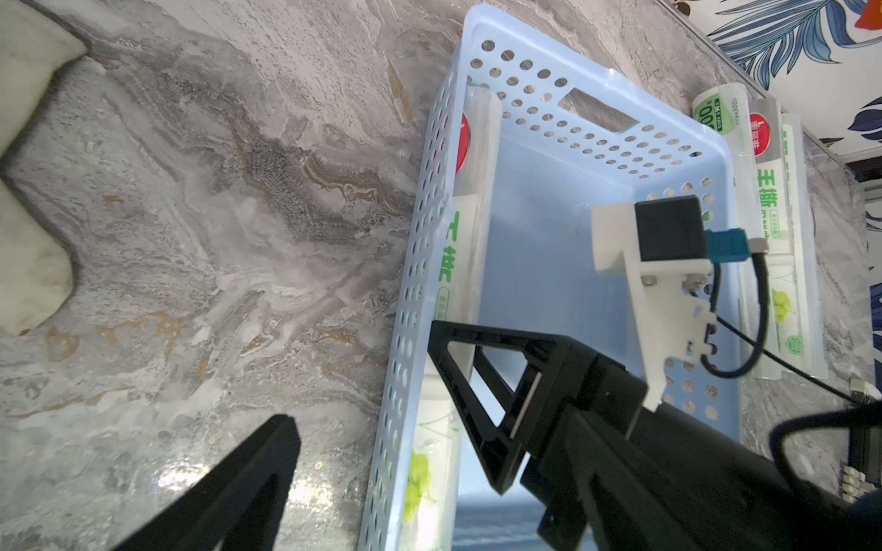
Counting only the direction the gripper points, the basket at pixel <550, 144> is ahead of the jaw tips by 0.22 m.
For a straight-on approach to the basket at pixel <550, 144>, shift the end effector 0.10 m to the right and 0.05 m up.
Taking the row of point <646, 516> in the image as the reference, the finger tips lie above it.
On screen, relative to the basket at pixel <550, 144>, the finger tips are lower.
